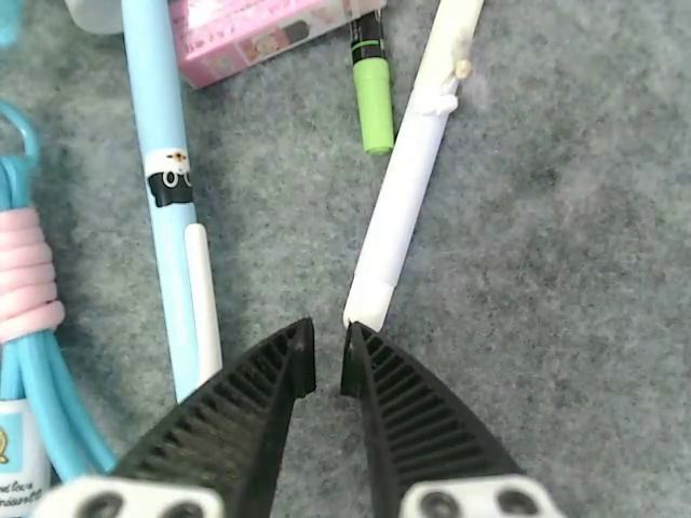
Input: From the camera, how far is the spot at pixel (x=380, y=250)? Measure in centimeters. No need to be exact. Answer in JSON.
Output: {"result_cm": 13}
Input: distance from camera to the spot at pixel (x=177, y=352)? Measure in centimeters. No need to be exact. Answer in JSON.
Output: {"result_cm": 12}
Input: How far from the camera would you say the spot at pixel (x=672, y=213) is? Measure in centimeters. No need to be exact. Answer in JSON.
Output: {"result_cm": 15}
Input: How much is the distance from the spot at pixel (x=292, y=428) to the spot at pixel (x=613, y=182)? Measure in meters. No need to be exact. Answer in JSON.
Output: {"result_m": 0.12}
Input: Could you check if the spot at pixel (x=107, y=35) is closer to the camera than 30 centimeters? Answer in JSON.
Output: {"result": true}
